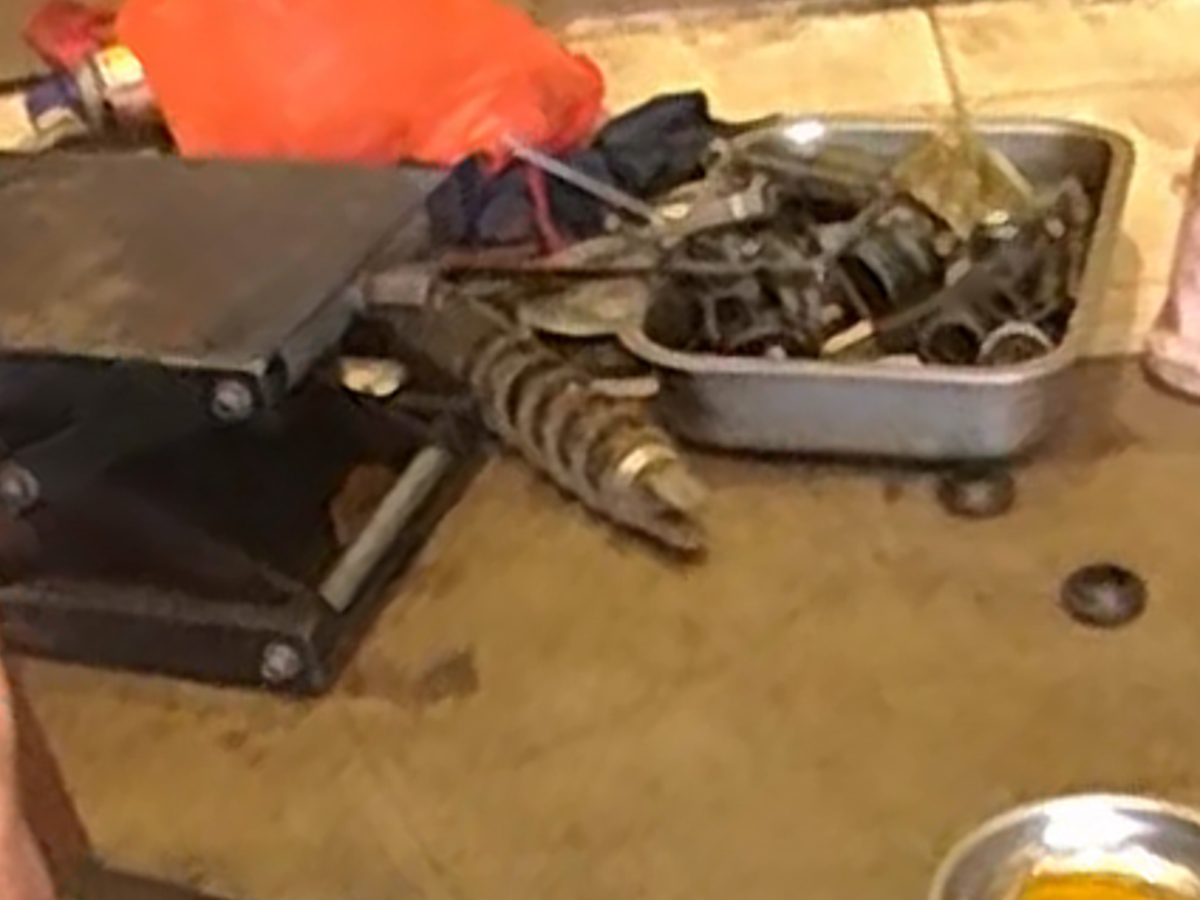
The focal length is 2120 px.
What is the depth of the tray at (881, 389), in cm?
125.6
